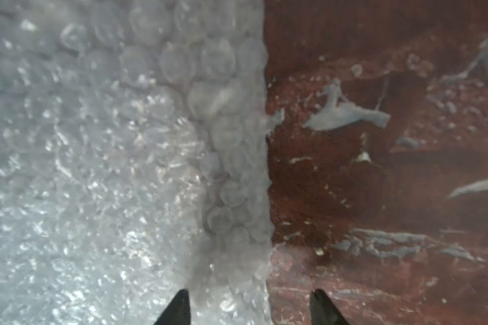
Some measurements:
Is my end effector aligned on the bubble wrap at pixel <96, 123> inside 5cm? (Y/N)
N
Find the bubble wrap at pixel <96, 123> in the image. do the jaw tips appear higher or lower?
Lower.
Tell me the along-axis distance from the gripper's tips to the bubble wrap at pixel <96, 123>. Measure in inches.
0.6in forward.
